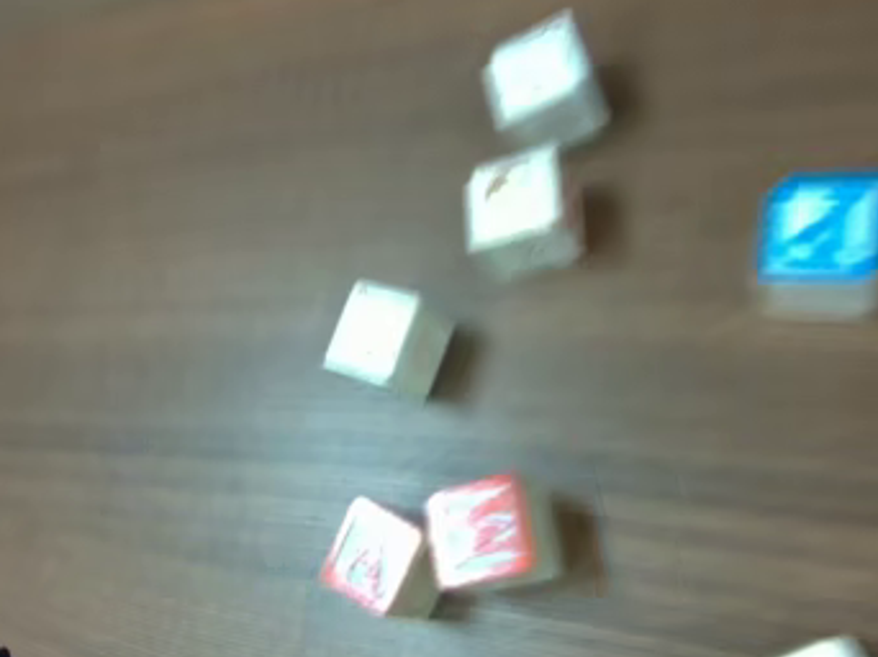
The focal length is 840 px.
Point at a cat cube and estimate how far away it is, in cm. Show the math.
Pixel: (545, 98)
Edge pixels: (522, 35), (560, 141)
Apparent size = sqrt((560 - 522)**2 + (141 - 35)**2) = 113 px
True size ~ 3.9 cm
Distance = focal length * true size / apparent size = 840 * 3.9 / 113 = 29.0 cm
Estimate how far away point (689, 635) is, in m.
0.247
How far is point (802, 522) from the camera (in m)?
0.242
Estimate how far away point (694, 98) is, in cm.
29.1
